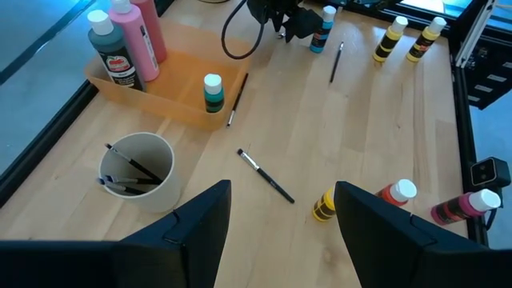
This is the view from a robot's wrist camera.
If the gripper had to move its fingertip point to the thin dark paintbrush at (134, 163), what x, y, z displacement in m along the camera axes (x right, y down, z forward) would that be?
(-0.174, 0.003, 0.230)

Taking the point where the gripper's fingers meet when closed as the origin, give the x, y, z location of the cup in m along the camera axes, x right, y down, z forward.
(-0.162, -0.019, 0.230)

